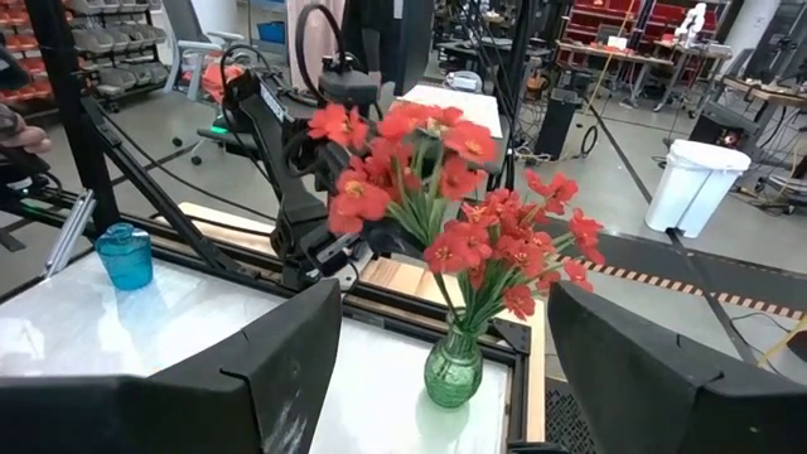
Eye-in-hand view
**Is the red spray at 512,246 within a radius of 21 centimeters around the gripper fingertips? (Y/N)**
N

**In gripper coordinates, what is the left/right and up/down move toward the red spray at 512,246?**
right by 8.2 centimeters, then down by 8.6 centimeters

